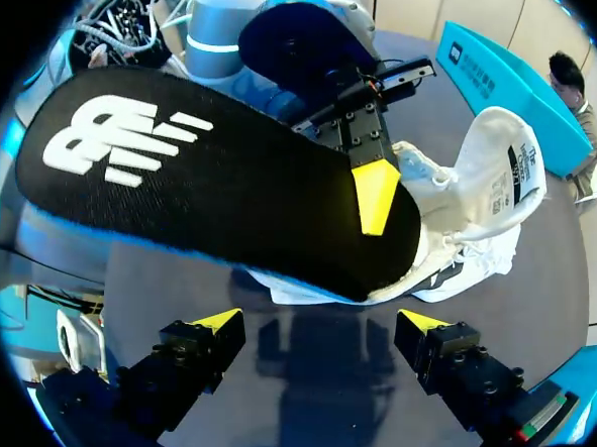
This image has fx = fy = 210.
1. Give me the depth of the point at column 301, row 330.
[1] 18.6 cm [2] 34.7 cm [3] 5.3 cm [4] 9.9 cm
1
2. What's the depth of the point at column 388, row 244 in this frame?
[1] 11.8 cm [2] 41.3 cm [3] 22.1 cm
1
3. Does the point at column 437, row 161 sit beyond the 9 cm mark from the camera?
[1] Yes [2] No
1
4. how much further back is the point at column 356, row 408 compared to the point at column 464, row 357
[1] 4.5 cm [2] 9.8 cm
2
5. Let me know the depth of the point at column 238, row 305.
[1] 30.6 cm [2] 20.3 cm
2
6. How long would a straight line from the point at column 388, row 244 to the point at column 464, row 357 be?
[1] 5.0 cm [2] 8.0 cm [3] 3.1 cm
2
